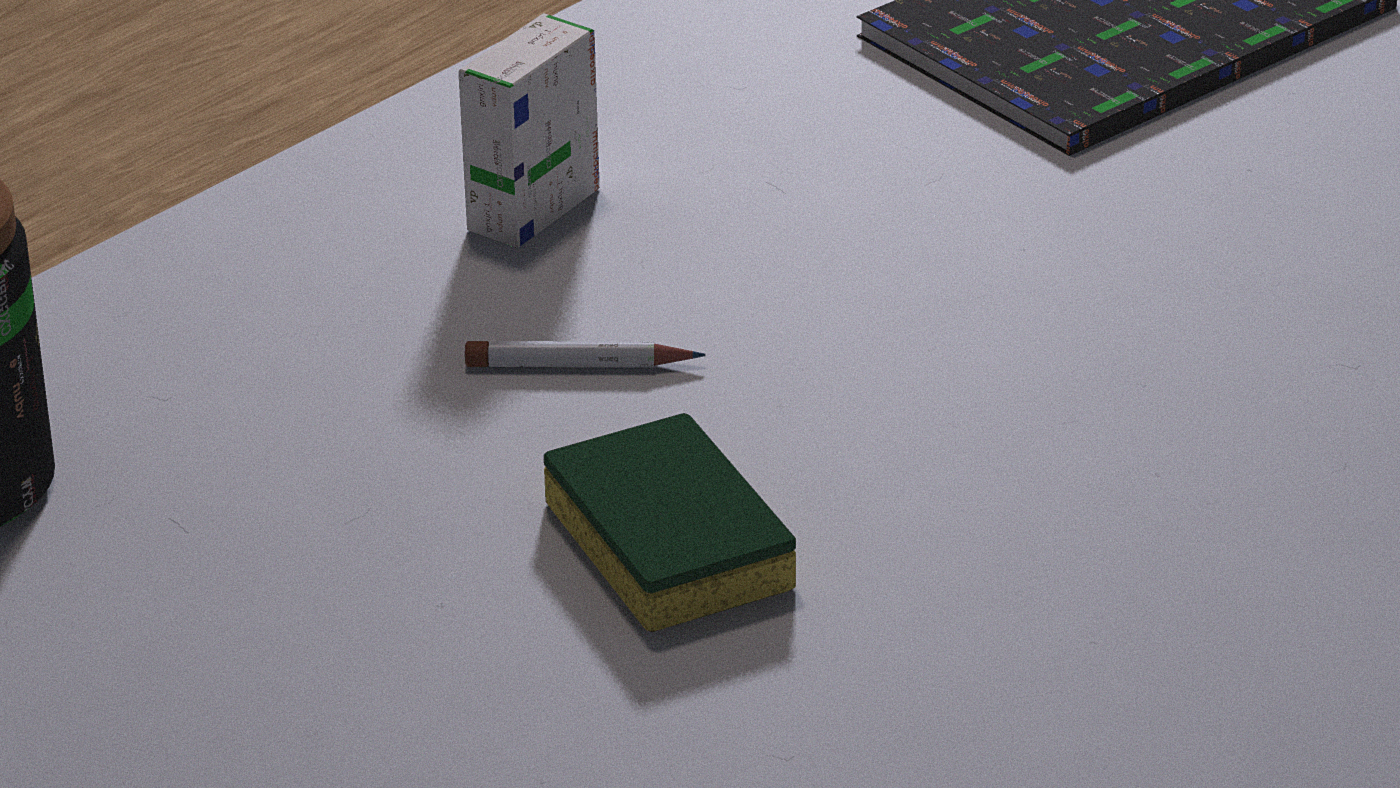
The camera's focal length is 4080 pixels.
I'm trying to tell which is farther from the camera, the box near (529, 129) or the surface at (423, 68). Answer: the surface at (423, 68)
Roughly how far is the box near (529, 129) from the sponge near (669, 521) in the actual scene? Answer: 28 centimeters
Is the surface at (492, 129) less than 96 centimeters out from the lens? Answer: no
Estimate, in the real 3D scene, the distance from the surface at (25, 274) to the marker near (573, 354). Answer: 26 centimeters
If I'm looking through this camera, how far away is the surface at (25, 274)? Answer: 169 centimeters
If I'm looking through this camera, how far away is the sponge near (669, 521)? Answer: 168 centimeters
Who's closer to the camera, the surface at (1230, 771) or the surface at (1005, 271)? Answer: the surface at (1230, 771)
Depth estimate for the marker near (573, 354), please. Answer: 182 centimeters
